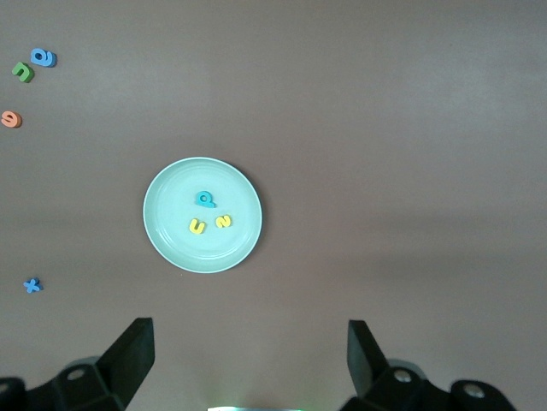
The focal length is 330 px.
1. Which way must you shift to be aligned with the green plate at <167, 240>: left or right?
left
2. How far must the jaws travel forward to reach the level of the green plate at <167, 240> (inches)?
16.2
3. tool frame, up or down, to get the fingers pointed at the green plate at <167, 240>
down
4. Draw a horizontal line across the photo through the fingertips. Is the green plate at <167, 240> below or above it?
above
